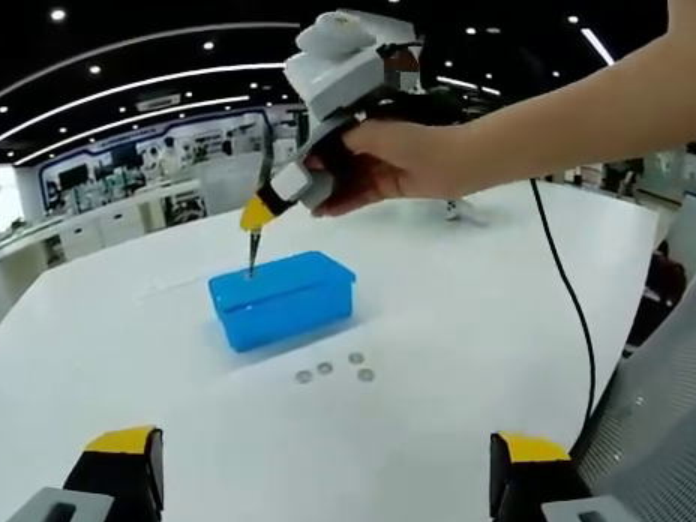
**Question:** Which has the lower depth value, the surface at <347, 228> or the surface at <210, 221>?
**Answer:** Closer: the surface at <347, 228>

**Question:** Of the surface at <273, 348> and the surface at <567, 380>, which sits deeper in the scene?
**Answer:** My answer is the surface at <273, 348>.

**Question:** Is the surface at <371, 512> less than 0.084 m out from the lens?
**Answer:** no

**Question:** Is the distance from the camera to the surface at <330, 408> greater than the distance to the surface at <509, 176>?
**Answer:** yes

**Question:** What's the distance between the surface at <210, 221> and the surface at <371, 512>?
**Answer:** Approximately 1.001 m.

